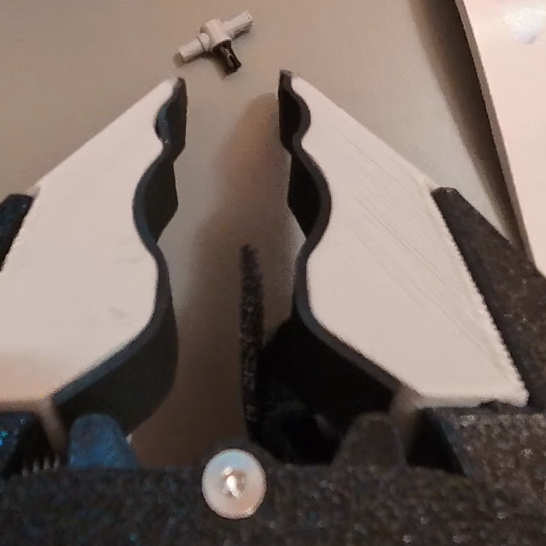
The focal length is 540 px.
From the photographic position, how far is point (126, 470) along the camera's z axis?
0.06m

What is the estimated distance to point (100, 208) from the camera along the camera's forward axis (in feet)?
0.29

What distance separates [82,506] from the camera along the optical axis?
0.06 meters

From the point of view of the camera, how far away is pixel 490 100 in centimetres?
14.4

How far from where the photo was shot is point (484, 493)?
0.194ft

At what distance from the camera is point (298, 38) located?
154 millimetres

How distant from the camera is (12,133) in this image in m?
0.15

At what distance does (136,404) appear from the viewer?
0.257ft
